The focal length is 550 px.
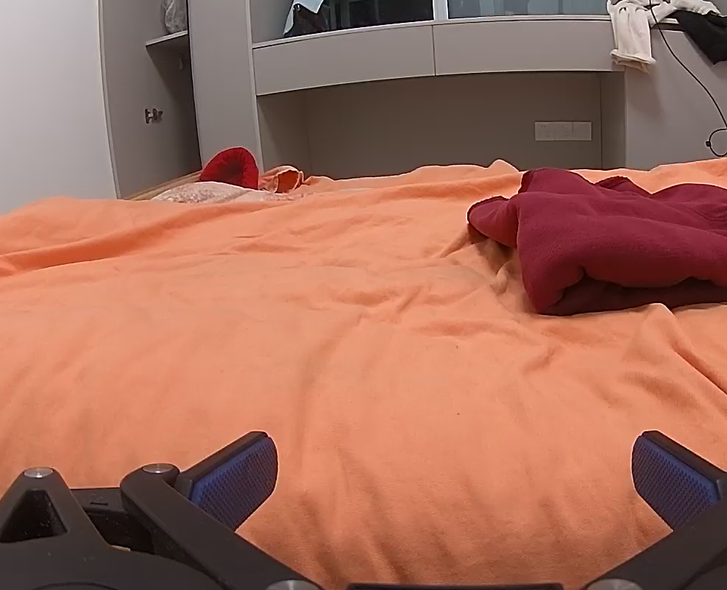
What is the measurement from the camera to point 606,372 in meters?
0.246

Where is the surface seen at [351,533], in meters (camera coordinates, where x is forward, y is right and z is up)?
(0.183, -0.007, -0.084)

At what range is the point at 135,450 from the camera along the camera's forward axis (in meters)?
0.206

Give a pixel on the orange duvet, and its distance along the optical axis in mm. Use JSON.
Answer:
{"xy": [300, 356], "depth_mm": 278}

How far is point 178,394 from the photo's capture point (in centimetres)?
24.0

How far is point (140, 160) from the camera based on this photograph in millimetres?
2165

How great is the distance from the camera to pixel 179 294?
449 millimetres

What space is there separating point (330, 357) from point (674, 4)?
208.6 cm

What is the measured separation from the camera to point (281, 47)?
6.415 feet

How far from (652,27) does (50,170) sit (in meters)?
2.185

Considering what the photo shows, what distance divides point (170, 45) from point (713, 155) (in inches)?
90.61

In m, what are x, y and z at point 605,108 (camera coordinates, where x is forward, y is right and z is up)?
(2.096, 1.006, 0.809)

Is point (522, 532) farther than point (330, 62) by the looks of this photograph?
No

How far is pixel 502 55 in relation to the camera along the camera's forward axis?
1.774 metres

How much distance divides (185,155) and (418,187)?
6.618 feet

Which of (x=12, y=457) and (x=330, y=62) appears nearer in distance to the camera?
(x=12, y=457)

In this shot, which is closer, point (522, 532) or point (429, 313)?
point (522, 532)

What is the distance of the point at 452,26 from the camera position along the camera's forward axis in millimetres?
1779
